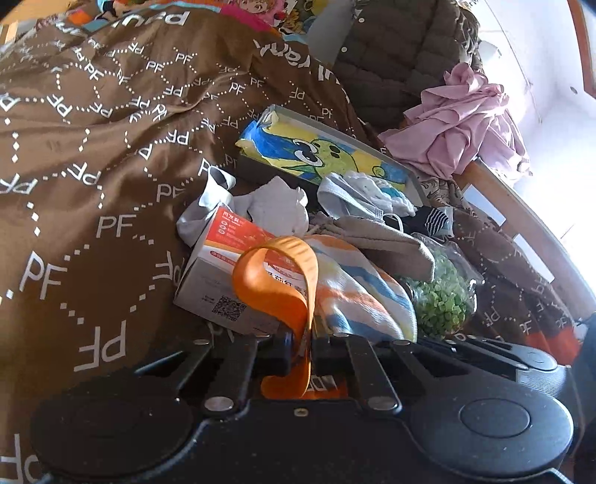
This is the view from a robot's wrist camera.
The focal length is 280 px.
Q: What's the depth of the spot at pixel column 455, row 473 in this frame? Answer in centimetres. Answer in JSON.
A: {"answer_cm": 3.4}
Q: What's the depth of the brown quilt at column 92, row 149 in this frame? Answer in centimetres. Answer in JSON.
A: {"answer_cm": 18.8}
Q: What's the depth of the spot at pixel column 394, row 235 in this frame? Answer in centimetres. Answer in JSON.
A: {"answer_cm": 23.4}
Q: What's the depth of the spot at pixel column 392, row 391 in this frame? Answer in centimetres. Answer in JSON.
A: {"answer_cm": 6.3}
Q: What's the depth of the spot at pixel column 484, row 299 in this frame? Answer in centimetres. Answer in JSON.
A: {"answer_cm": 40.4}
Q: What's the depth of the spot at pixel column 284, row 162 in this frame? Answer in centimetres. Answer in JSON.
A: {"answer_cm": 44.4}
